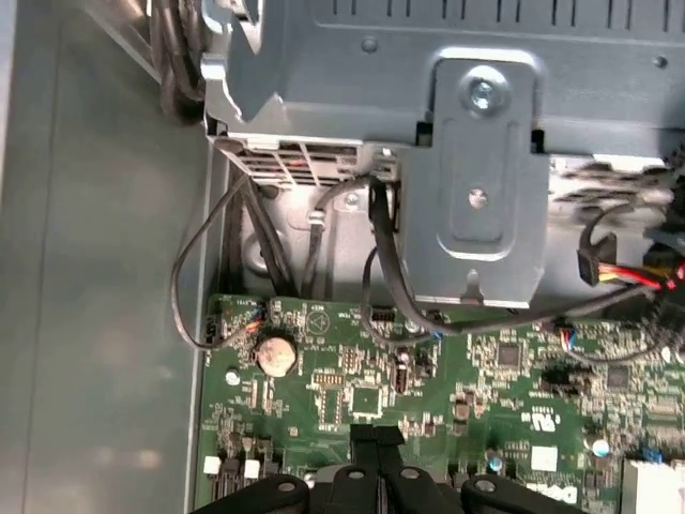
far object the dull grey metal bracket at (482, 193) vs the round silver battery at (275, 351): The round silver battery.
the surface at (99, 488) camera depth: 14 centimetres.
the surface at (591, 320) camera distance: 22 centimetres.
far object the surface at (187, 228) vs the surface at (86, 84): The surface at (187, 228).
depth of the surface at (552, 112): 14 centimetres.
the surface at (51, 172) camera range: 11 centimetres.
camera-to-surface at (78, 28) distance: 12 centimetres.
